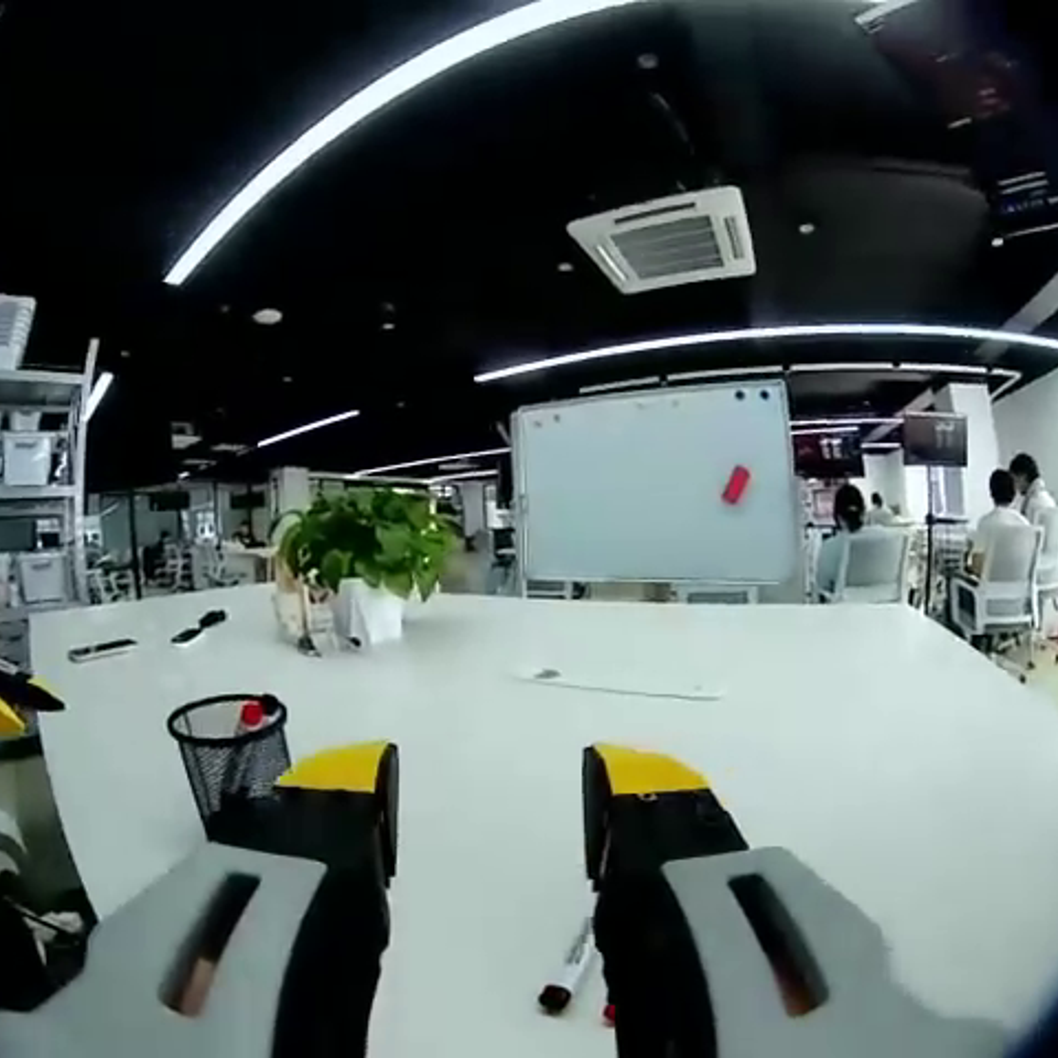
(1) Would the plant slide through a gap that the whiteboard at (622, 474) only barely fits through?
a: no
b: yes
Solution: b
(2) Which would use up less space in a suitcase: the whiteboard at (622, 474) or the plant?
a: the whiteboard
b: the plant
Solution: b
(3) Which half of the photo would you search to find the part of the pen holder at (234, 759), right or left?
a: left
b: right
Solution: a
